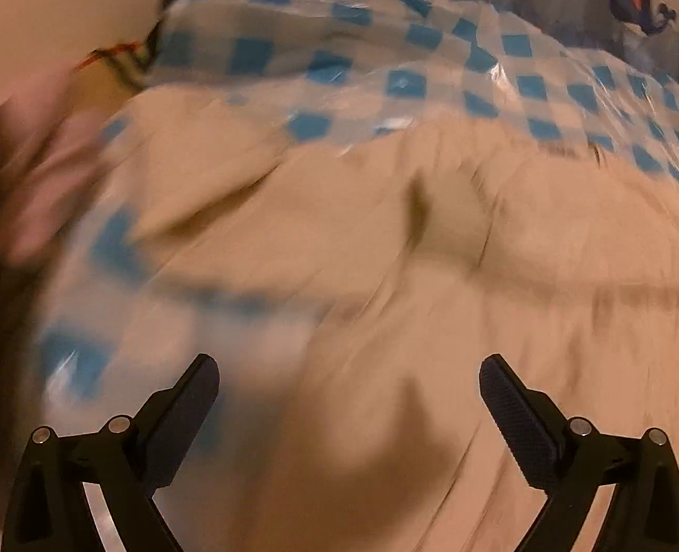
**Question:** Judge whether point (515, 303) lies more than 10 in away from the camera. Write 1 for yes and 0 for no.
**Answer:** 0

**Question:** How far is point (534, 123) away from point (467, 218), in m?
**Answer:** That's roughly 0.256 m.

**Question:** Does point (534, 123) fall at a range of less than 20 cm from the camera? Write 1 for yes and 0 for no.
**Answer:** 0

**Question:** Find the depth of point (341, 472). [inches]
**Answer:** The camera is 6.3 in from point (341, 472).

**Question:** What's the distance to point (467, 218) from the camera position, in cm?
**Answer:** Close to 26.7 cm.

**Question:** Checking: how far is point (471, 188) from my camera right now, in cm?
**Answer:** That's 28.8 cm.

